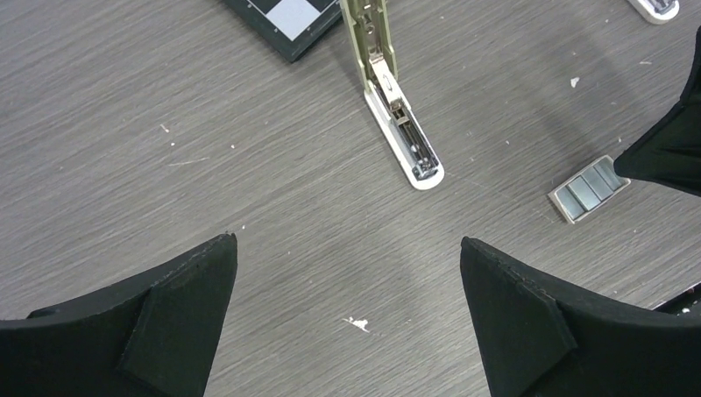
Tell me the distance between the camera and pixel (5,174).
[1] 59.4 centimetres
[2] 34.4 centimetres
Answer: 2
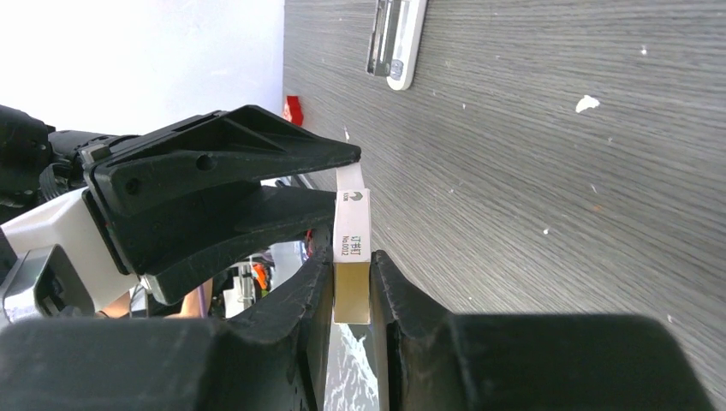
Tell me the distance between the camera and pixel (515,134).
[1] 19.8 centimetres
[2] 32.9 centimetres
Answer: 1
